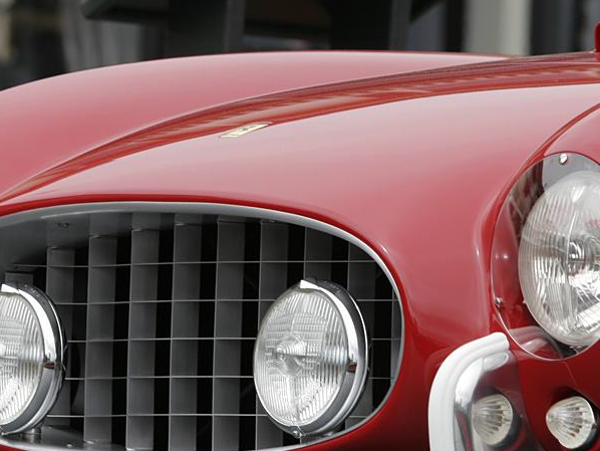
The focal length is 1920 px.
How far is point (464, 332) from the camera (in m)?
1.958
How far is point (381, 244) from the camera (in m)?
2.002
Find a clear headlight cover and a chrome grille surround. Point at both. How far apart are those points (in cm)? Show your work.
Clear headlight cover: pixel (576, 257), depth ≈ 192.2 cm
Chrome grille surround: pixel (148, 318), depth ≈ 226.8 cm
Offset across the image ≈ 44.9 cm
Depth offset = 226.8 - 192.2 = 34.6 cm
Distance = √(offset across the image² + depth offset²) = √(44.9² + 34.6²) = 56.7 cm
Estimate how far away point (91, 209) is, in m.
2.189
